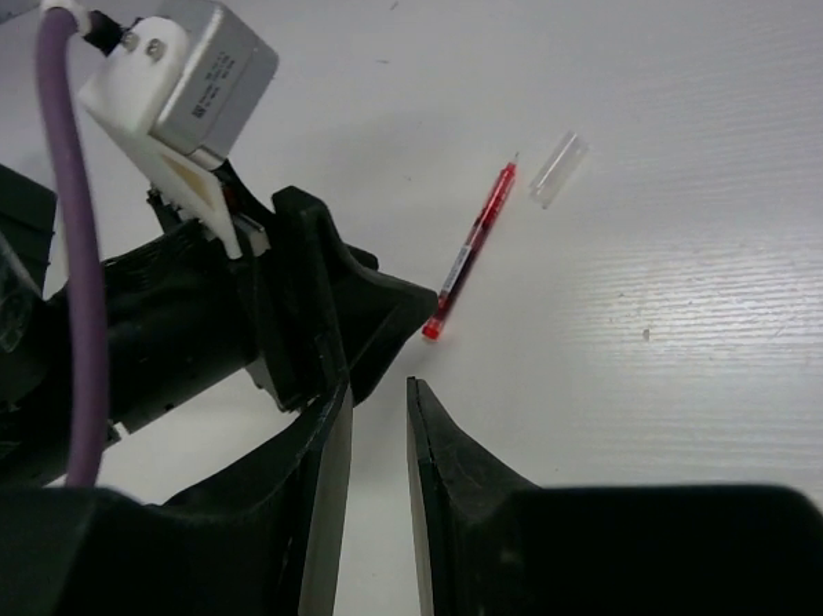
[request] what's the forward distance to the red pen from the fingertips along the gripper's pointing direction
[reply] 5.6 inches.
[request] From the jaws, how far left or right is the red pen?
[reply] Right: 1.6 inches.
